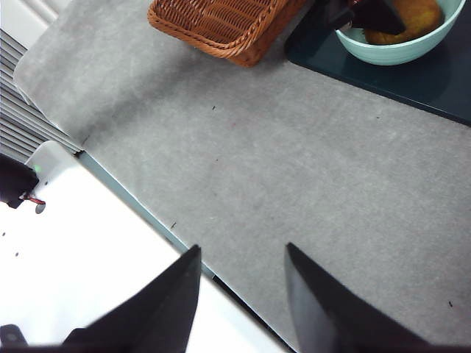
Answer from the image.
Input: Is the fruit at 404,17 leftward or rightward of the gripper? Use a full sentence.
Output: Horizontally, the fruit at 404,17 is offset from the gripper to the right.
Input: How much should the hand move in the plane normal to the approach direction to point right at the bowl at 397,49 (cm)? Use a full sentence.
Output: The sideways and vertical offset from the gripper's axis to the bowl at 397,49 is 13.9 cm right and 6.9 cm up.
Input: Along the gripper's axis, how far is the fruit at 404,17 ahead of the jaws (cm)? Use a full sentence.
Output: The approach-axis offset between the TCP and the fruit at 404,17 is 24.4 cm.
